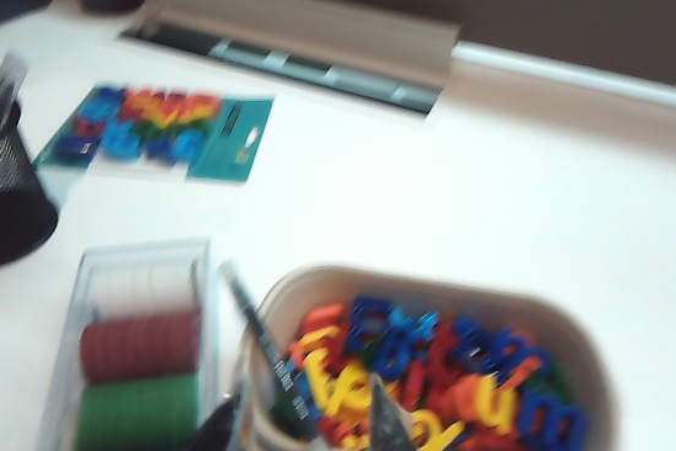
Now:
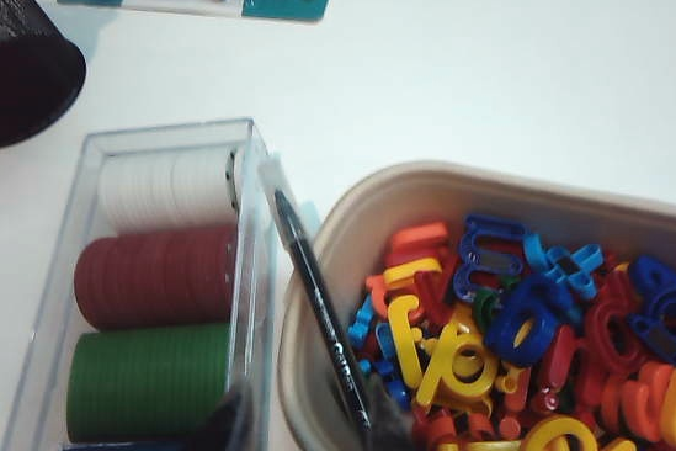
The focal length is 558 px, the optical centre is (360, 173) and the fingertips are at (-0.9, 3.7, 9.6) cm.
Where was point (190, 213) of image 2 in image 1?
[162, 304]
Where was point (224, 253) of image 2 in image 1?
[191, 327]
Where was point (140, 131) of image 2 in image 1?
[126, 248]
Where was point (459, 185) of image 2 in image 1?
[350, 279]
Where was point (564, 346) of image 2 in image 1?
[417, 371]
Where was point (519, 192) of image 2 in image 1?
[387, 282]
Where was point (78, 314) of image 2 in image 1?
[80, 374]
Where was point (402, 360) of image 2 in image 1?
[314, 393]
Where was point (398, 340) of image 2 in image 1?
[312, 381]
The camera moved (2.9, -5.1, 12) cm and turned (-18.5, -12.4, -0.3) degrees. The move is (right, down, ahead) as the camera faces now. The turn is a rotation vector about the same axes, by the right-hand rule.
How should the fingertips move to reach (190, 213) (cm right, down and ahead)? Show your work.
Same point in image 1: (162, 304)
Lens distortion: small
Without the rotation = (162, 304) rotated by (18.5, 12.4, 0.3) degrees = (294, 118)
Parallax in x = 294 - 190 = 104 px
Pixels from centre = 294 - 360 = -66 px
Depth = (focal length * move right - pixels from centre * move ahead) / parallax = (558 * 2.9 - (-66) * 12) / 104 = (1618.2 - (-792)) / 104 = 2410.2 / 104 = 23.2 cm
Right of the camera = (x - centre x) * depth / focal length = (190 - 360) * 23.2 / 558 = -7.1 cm
Down from the camera = (y - centre y) * depth / focal length = (213 - 173) * 23.2 / 558 = 1.7 cm
Offset = (right, down, depth) - fingertips = (-7.1, 1.7, 23.2) - (-0.9, 3.7, 9.6) = (-6.2, -2.0, 13.6) cm
Would the fingertips close on that exact spot? no
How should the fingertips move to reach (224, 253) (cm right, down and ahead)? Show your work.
Same point in image 1: (191, 327)
Lens distortion: small
Without the rotation = (191, 327) rotated by (18.5, 12.4, 0.3) degrees = (321, 140)
Parallax in y = 140 - 253 = -113 px
Pixels from centre = 140 - 173 = -33 px
Depth = (focal length * move down - pixels from centre * move ahead) / parallax = (558 * (-5.1) - (-33) * 12) / (-113) = (-2845.8 - (-396)) / (-113) = -2449.8 / (-113) = 21.7 cm
Right of the camera = (x - centre x) * depth / focal length = (224 - 360) * 21.7 / 558 = -5.3 cm
Down from the camera = (y - centre y) * depth / focal length = (253 - 173) * 21.7 / 558 = 3.1 cm
Offset = (right, down, depth) - fingertips = (-5.3, 3.1, 21.7) - (-0.9, 3.7, 9.6) = (-4.4, -0.6, 12.1) cm
Would the fingertips close on that exact spot? no
